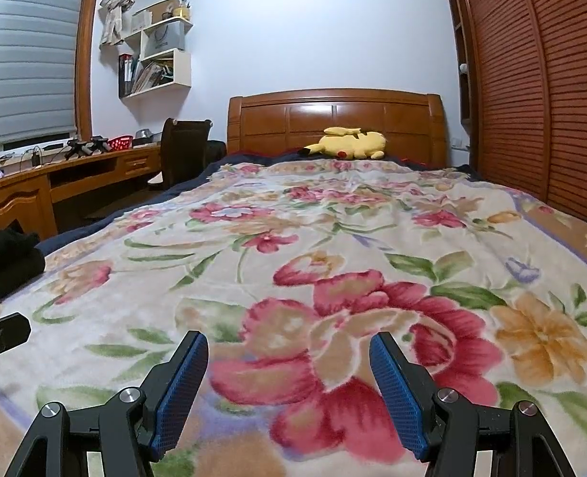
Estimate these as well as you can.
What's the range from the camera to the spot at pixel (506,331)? 0.20m
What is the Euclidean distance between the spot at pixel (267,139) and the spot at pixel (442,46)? 1.32m
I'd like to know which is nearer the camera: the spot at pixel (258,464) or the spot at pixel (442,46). the spot at pixel (258,464)
